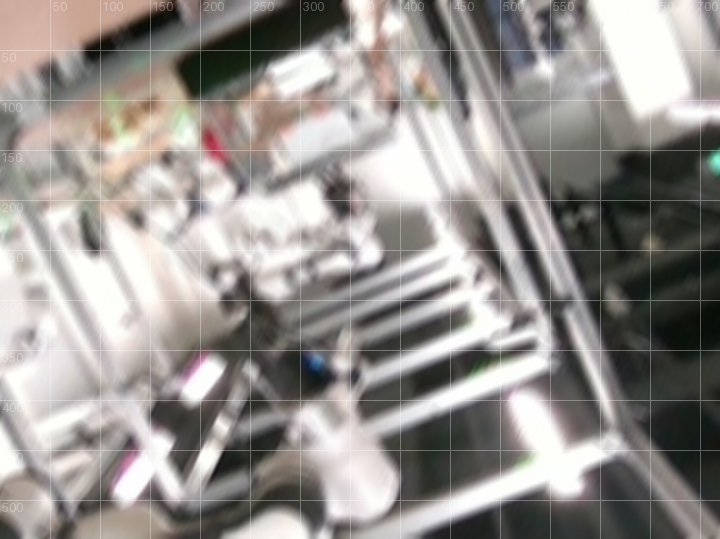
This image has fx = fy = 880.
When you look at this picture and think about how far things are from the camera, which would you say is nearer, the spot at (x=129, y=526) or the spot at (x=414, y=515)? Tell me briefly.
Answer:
The spot at (x=129, y=526), it seems.
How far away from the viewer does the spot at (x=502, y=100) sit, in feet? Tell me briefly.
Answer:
Estimated at 5.7 ft.
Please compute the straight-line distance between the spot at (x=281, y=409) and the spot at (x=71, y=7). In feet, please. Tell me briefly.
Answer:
Straight line: 2.7 ft.
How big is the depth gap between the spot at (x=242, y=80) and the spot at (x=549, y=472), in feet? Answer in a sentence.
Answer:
That's about 2.6 ft.
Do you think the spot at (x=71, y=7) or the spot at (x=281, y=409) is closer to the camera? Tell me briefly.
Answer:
The spot at (x=281, y=409), I think.
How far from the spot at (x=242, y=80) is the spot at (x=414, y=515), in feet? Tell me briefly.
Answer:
Around 4.6 ft, point to point.
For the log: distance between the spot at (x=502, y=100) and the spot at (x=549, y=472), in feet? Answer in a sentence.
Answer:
I get 2.5 ft.
